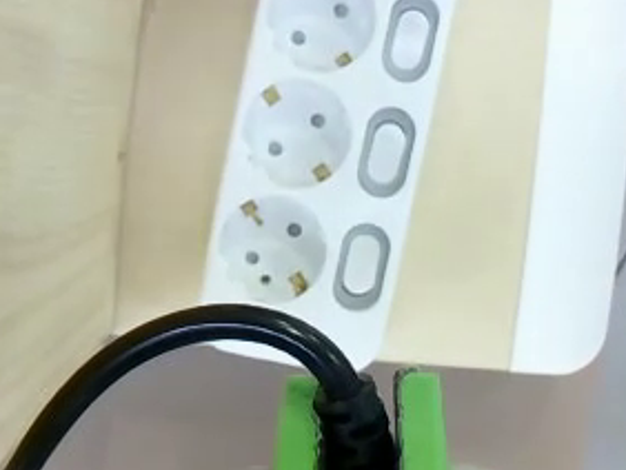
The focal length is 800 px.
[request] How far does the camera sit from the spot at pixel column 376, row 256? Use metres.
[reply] Roughly 0.290 m from the viewpoint.
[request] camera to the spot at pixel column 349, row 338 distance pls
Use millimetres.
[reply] Close to 293 mm.
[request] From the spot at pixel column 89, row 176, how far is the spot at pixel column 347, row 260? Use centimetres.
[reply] roughly 9.6 cm
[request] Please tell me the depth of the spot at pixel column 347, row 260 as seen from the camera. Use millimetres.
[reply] It's 290 mm away.
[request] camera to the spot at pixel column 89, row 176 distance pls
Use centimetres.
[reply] 27.2 cm.
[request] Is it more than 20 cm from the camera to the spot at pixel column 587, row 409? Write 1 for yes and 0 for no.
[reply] 1
